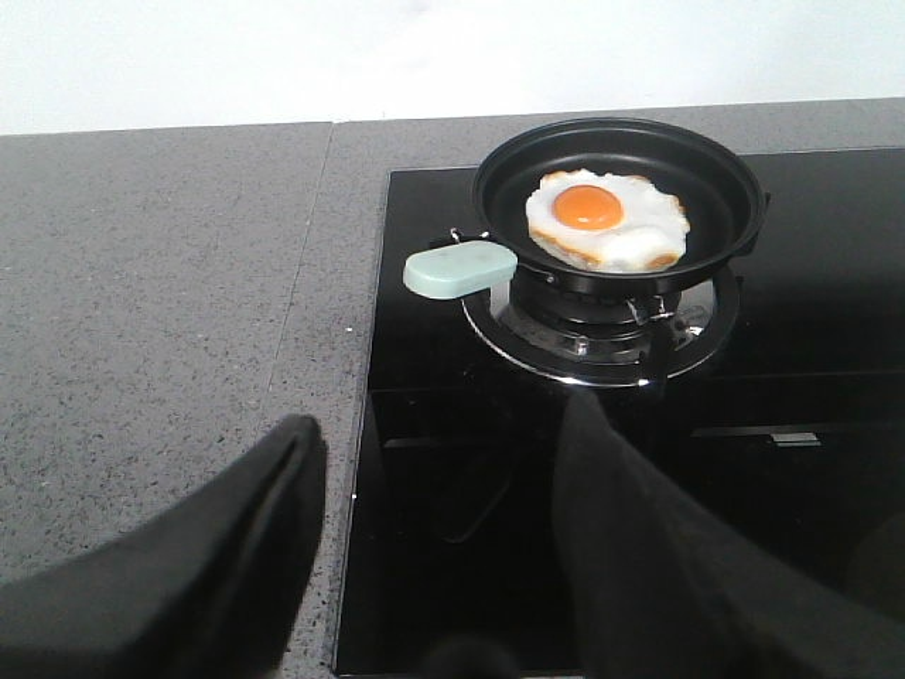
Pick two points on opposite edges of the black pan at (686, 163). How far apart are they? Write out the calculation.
Actual span ≈ 15.4 cm
Edges: (477, 208), (764, 208)
Apparent span = 764 - 477 = 287 px
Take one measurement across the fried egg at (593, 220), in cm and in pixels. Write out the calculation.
Actual span ≈ 9.1 cm
Edges: (526, 213), (688, 231)
Apparent span = sqrt((688 - 526)^2 + (231 - 213)^2) = 163 px
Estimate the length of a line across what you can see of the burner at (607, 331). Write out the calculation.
Actual span ≈ 15.2 cm
Edges: (484, 341), (733, 322)
Apparent span = sqrt((733 - 484)^2 + (341 - 322)^2) = 250 px
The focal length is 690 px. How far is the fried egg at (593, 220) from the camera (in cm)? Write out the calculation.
Depth = focal length * actual span / apparent span = 690 * 9.1 / 163 = 38.5 cm
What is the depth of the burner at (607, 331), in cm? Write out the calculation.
Depth = focal length * actual span / apparent span = 690 * 15.2 / 250 = 42.0 cm
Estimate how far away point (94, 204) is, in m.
0.574
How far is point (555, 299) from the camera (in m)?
0.412
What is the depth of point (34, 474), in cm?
37.7
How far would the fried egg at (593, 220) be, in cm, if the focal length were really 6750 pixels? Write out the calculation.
Depth = focal length * actual span / apparent span = 6750 * 9.1 / 163 = 376.8 cm
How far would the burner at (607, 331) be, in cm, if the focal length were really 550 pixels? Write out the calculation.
Depth = focal length * actual span / apparent span = 550 * 15.2 / 250 = 33.4 cm
